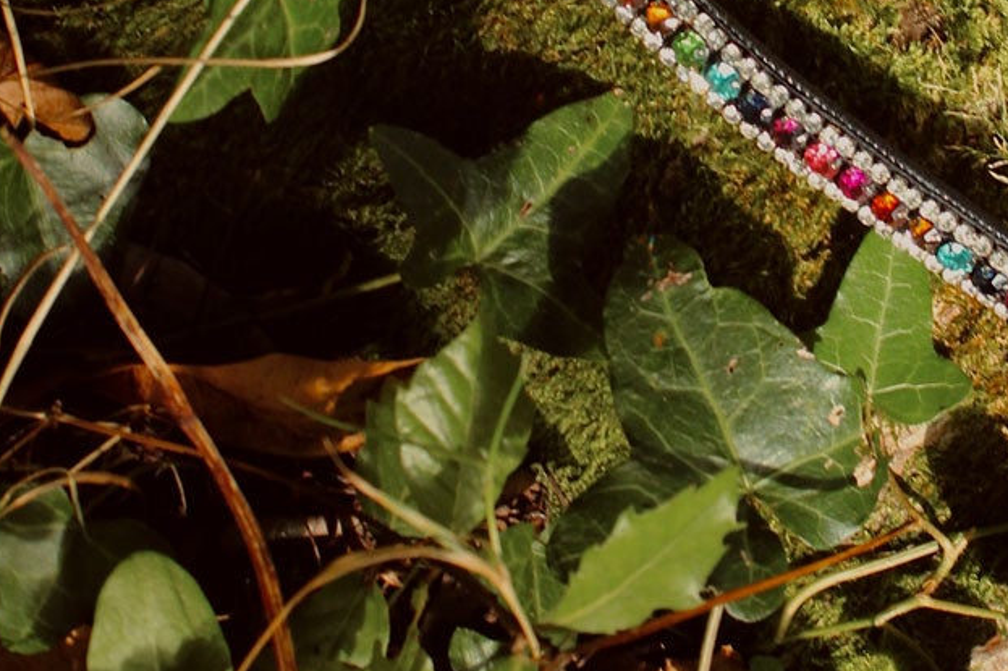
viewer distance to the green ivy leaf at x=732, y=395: 40.7 cm.
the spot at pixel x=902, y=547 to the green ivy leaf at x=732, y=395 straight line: 5.7 cm.
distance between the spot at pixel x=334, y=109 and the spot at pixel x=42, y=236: 6.0 cm.
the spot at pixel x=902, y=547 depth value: 43.7 cm.
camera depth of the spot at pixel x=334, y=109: 43.8 cm.
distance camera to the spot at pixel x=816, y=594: 43.4 cm.
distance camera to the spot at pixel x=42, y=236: 41.3 cm.
